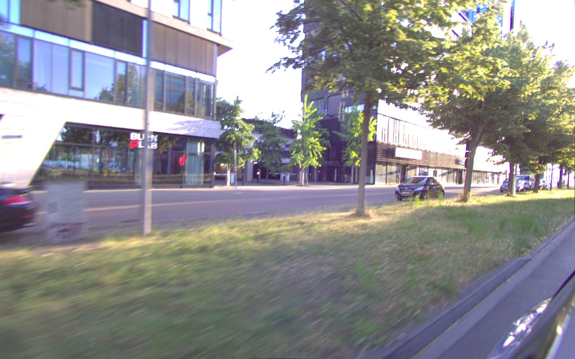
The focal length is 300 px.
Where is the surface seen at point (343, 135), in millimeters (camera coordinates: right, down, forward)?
(6551, -4253, 32599)

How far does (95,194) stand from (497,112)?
19.3 m

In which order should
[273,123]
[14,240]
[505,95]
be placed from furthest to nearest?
1. [273,123]
2. [505,95]
3. [14,240]

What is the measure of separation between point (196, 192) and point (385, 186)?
20.9 m

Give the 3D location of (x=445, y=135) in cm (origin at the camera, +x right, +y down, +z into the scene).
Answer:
(2545, -616, 4680)

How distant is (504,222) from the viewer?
794 cm

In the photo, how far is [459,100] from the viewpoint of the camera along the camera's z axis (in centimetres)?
1489

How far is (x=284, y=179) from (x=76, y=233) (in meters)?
30.1

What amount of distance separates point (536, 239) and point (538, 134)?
20.0 m

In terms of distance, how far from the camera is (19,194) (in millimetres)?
5603

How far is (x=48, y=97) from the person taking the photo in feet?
47.6

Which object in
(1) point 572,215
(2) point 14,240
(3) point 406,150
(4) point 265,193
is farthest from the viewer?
(3) point 406,150

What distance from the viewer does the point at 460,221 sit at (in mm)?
8604

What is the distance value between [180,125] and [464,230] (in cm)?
1647

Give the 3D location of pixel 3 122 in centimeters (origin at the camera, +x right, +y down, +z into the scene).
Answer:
(-1267, -235, 1345)

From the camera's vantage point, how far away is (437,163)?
45.2 m

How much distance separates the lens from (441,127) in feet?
53.2

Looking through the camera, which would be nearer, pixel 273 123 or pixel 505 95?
pixel 505 95

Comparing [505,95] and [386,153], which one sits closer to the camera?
[505,95]

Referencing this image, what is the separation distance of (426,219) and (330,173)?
33442 mm

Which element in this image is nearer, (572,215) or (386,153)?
(572,215)

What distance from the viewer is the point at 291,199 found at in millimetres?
15313

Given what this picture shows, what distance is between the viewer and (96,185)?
16012 millimetres
